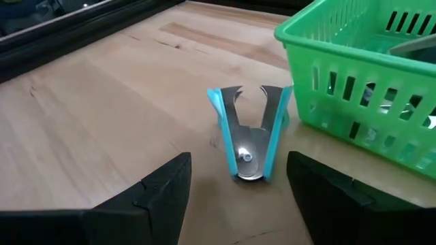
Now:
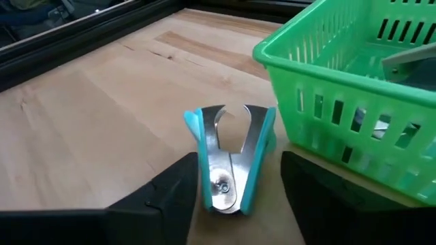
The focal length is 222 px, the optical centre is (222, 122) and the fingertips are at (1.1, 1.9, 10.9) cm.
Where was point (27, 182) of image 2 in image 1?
[53, 163]
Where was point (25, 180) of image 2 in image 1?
[48, 159]
